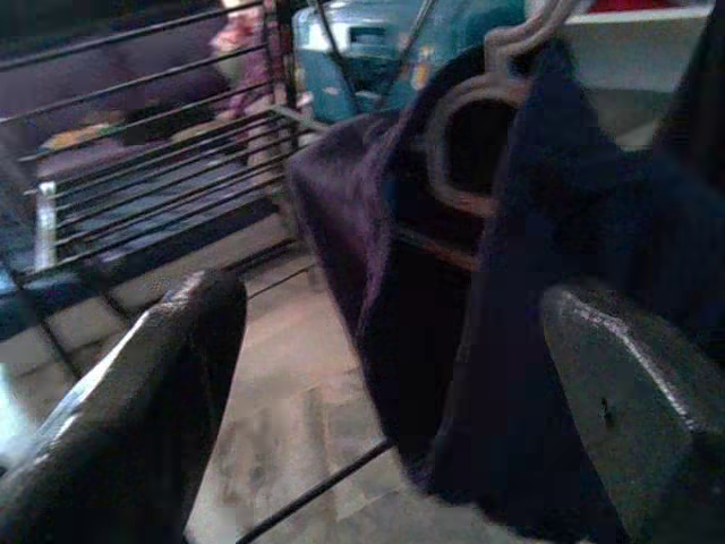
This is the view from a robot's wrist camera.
### For this image, determine the depth of point [670, 413].
A: 10.9 centimetres
B: 1.9 centimetres
C: 6.1 centimetres
D: 3.4 centimetres
C

### For this image, determine the depth of point [356, 490].
A: 56.6 centimetres
B: 27.0 centimetres
C: 82.0 centimetres
D: 39.1 centimetres
C

### For this image, determine the depth of point [298, 468].
A: 666.5 centimetres
B: 85.9 centimetres
C: 336.7 centimetres
D: 170.1 centimetres
B

### For this image, determine the depth of point [318, 438].
A: 188.6 centimetres
B: 89.8 centimetres
B

### For this image, determine the depth of point [682, 504].
A: 6.1 centimetres
B: 11.4 centimetres
A

